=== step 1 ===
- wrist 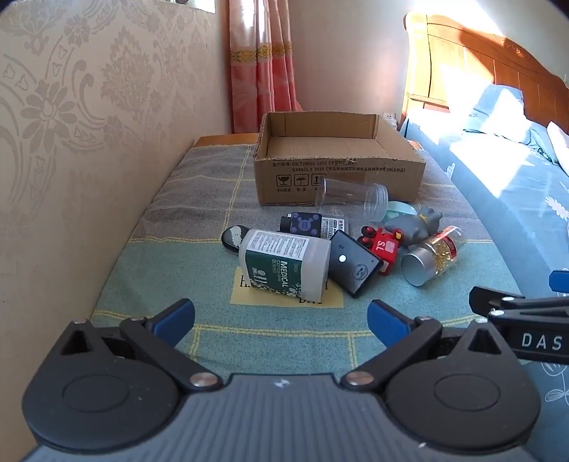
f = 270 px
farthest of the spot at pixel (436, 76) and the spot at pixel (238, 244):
spot at pixel (436, 76)
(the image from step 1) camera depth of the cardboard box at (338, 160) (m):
0.34
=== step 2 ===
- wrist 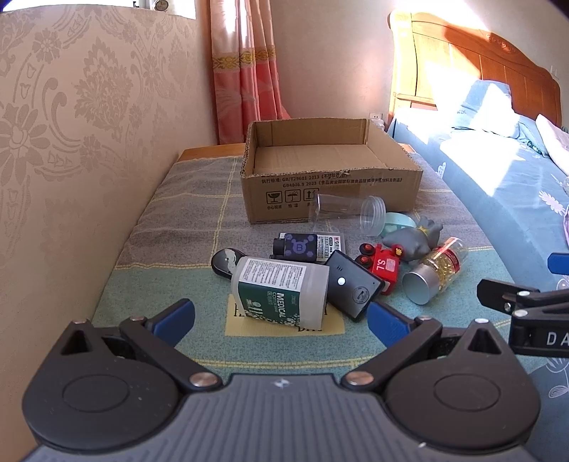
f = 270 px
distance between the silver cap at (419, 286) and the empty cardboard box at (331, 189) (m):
0.17
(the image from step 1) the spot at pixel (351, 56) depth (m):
1.22
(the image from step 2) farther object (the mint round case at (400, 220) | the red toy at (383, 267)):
mint round case
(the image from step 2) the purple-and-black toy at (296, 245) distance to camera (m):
0.28
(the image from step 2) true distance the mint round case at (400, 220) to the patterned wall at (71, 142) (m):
0.43
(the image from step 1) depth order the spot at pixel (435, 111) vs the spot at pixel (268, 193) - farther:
spot at pixel (435, 111)
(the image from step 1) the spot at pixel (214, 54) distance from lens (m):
0.68
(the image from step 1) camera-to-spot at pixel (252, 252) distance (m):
0.24
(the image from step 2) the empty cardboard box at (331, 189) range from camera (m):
0.34
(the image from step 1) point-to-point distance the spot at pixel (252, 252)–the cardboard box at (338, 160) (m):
0.18
